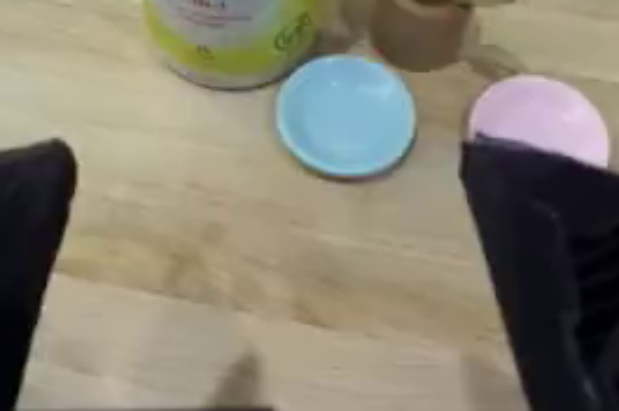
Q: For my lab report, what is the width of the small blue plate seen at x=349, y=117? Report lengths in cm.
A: 7.8
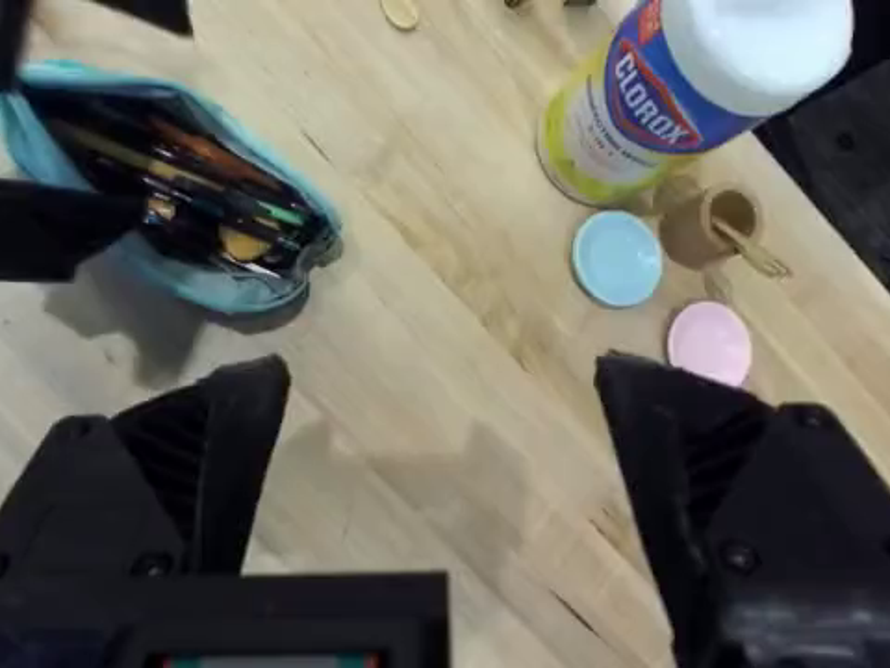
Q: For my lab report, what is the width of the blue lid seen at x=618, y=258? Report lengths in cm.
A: 7.6
